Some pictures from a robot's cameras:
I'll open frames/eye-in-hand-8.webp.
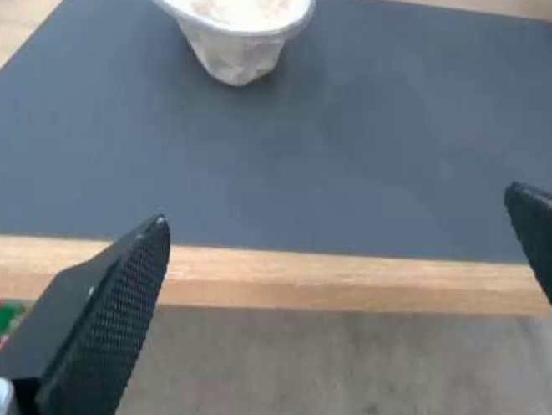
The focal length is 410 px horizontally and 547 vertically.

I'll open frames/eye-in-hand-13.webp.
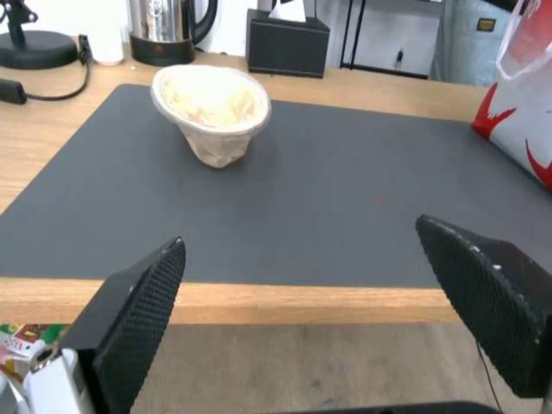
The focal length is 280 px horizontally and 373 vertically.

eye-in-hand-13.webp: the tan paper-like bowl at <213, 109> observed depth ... 17 inches.
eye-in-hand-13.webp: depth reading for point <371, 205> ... 14 inches.
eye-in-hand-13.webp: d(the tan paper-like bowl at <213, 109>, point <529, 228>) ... 18 inches.
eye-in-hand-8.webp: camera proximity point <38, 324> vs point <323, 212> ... Point <38, 324>.
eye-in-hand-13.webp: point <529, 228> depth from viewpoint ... 14 inches.
